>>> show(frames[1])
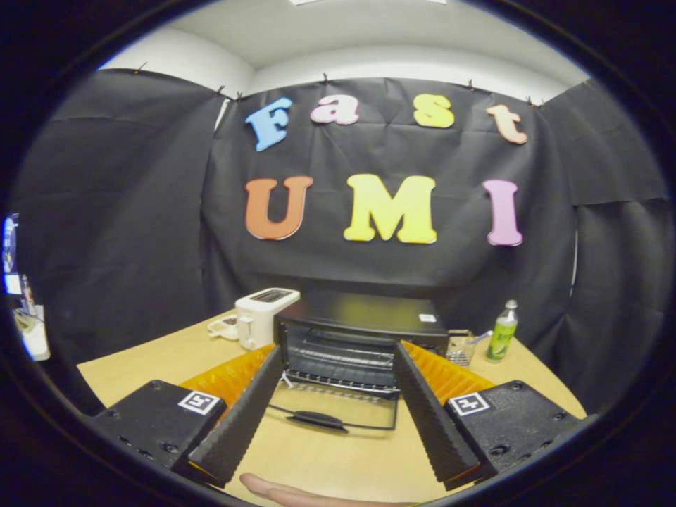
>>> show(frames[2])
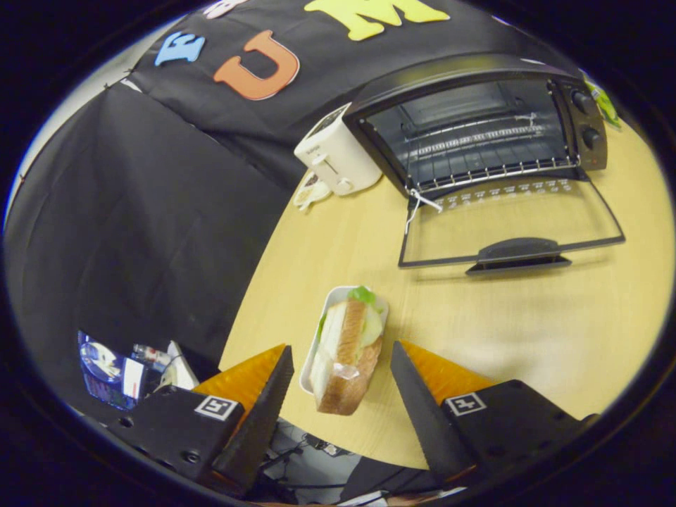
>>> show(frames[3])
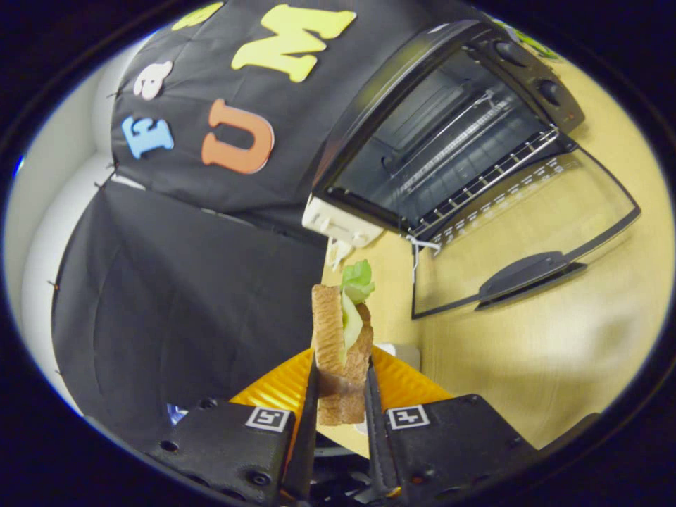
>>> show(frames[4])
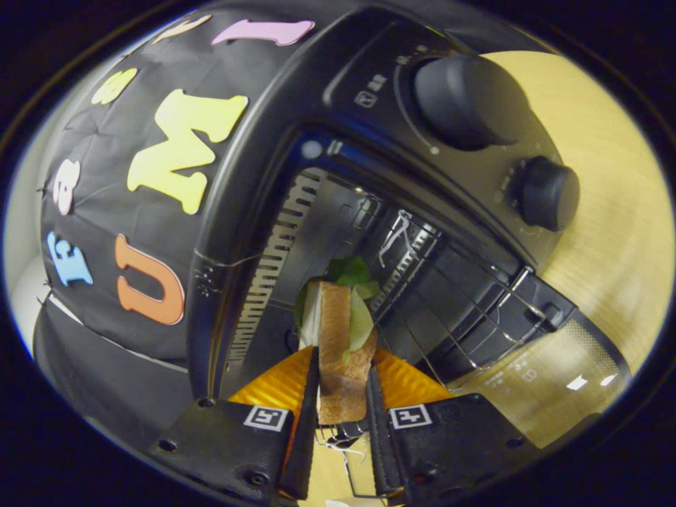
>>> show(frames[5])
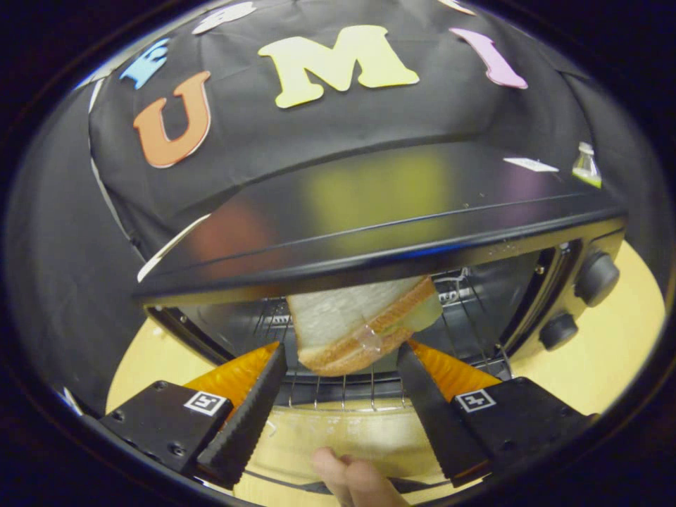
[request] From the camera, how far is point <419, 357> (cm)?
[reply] around 11.3 cm
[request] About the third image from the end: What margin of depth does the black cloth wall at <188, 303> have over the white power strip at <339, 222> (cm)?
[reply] around 30.9 cm
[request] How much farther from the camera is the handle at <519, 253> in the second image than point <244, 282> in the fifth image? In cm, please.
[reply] 10.2 cm
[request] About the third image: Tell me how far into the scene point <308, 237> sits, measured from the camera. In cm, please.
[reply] around 89.3 cm
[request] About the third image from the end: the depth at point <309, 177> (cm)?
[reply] around 68.0 cm
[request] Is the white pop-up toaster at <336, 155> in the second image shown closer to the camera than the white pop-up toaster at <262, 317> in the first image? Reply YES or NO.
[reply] YES
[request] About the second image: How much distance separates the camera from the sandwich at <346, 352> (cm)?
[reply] around 14.2 cm
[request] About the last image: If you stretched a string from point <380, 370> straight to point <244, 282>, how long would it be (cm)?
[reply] around 16.7 cm
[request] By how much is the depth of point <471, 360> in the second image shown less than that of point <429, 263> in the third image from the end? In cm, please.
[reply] 13.9 cm
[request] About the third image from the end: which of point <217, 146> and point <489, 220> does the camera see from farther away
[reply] point <217, 146>
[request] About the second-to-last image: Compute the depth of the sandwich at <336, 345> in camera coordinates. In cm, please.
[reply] around 11.5 cm
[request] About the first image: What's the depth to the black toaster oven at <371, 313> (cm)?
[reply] around 43.3 cm
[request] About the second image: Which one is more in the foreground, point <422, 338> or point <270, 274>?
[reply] point <422, 338>
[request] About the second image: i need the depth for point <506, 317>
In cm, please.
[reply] around 16.2 cm
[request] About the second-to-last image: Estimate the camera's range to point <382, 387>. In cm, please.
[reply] around 9.0 cm
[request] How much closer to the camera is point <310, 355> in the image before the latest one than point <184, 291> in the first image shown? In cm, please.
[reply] 69.0 cm
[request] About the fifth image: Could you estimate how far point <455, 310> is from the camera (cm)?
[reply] around 20.8 cm
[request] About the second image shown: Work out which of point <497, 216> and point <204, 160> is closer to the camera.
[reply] point <497, 216>
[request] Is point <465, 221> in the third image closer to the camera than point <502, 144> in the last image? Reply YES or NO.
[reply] YES
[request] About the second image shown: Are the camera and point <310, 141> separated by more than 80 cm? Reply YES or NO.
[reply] NO
